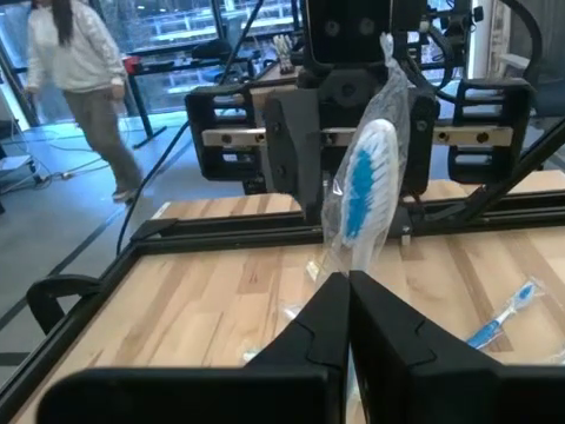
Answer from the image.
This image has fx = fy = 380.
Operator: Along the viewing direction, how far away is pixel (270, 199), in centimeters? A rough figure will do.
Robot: roughly 72 centimeters
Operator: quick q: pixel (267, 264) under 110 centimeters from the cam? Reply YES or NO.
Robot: YES
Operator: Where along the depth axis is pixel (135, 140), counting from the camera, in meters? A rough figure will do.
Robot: roughly 4.36 meters
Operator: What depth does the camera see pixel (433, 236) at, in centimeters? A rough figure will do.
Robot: roughly 54 centimeters
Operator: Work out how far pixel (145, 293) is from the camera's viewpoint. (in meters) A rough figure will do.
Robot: roughly 0.54 meters
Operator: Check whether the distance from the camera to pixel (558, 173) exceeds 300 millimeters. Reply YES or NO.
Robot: YES
